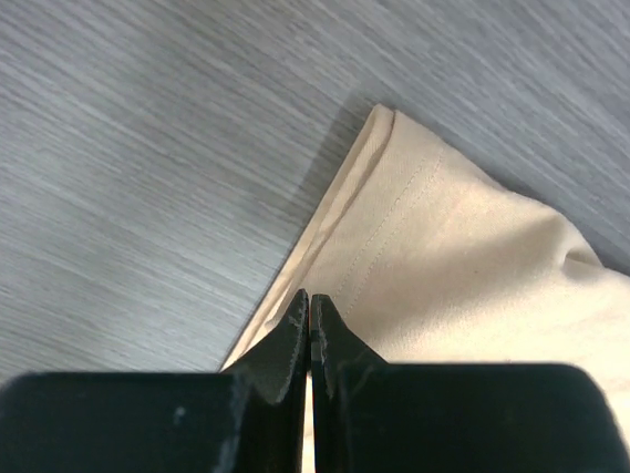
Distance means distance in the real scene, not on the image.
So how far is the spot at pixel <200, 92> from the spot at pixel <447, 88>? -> Approximately 9.7 cm
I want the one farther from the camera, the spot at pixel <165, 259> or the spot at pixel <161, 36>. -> The spot at pixel <165, 259>
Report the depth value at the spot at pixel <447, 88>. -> Approximately 17.5 cm
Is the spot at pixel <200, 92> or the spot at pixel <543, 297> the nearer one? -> The spot at pixel <200, 92>
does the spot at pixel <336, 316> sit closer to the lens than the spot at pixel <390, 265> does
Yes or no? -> Yes
